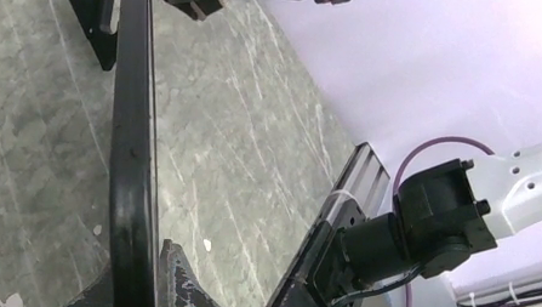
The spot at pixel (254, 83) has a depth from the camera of 24.0 in.
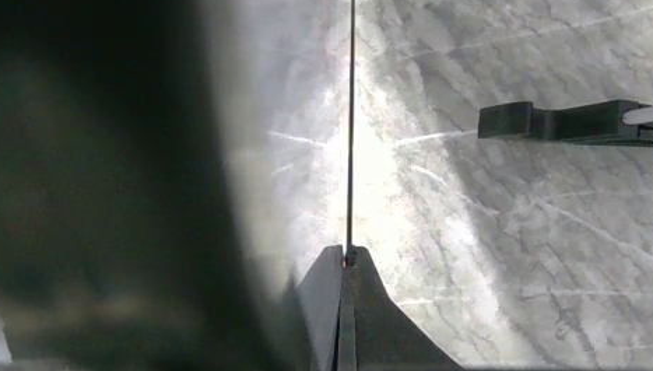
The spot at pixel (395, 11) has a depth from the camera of 11.7 in.
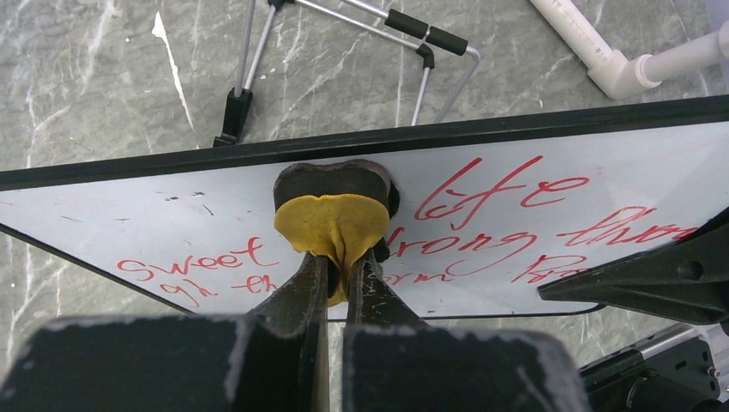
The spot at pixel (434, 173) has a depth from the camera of 5.2 in.
